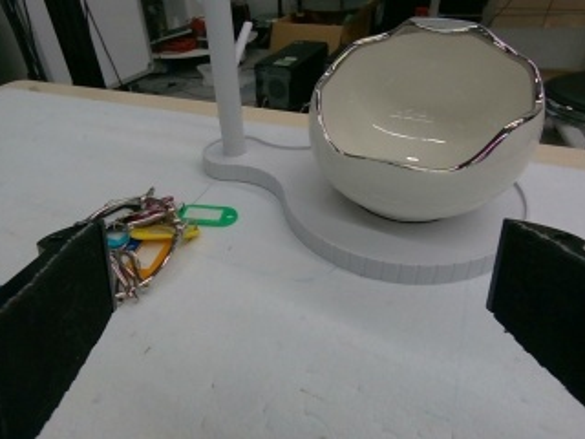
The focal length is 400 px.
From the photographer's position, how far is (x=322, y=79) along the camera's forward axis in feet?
0.873

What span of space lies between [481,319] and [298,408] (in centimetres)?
11.0

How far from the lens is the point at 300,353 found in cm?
20.4

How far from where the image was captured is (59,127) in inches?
17.44

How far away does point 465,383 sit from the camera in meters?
0.192

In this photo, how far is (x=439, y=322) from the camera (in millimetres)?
220

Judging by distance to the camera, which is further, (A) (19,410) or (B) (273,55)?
(B) (273,55)

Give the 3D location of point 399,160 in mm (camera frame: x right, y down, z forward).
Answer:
(76, -43, 293)

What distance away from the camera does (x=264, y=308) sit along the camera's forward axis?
0.227 metres

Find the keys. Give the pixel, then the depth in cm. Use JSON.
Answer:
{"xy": [145, 238], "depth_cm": 26.2}

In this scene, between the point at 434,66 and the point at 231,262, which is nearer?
the point at 231,262

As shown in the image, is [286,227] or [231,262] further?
[286,227]

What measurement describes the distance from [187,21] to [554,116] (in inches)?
100.65

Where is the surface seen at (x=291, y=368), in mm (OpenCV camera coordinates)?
(-1, 74, 198)

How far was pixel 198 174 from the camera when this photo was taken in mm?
346

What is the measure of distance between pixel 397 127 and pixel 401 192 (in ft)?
0.311

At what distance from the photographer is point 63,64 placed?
5.969 feet

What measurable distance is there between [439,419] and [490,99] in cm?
20.1
